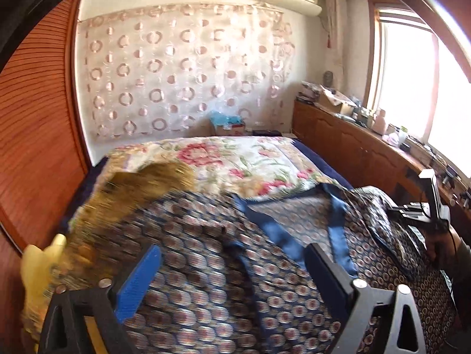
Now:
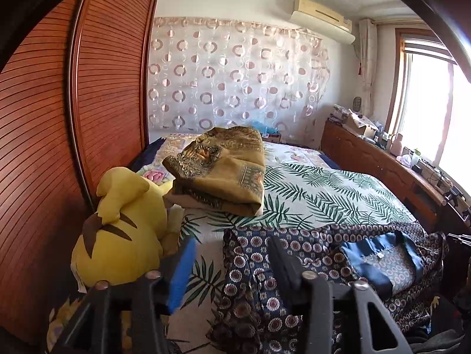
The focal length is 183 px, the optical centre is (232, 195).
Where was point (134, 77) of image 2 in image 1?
[59, 95]
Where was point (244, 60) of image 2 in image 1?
[194, 45]
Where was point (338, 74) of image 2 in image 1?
[304, 48]
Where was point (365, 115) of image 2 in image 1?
[339, 90]
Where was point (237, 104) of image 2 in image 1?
[192, 96]
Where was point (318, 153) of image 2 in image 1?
[291, 140]
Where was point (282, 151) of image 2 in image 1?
[248, 146]
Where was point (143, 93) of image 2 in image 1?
[74, 109]
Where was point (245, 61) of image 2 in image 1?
[196, 46]
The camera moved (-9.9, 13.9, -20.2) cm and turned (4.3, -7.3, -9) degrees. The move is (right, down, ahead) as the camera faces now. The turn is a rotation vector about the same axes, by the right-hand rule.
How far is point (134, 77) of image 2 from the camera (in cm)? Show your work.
Same point in image 1: (59, 95)
Lens distortion: too large to triangulate
Estimated depth ≈ 75.2 cm
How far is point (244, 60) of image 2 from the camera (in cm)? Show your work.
Same point in image 1: (194, 45)
Lens distortion: too large to triangulate
Estimated depth ≈ 151.7 cm
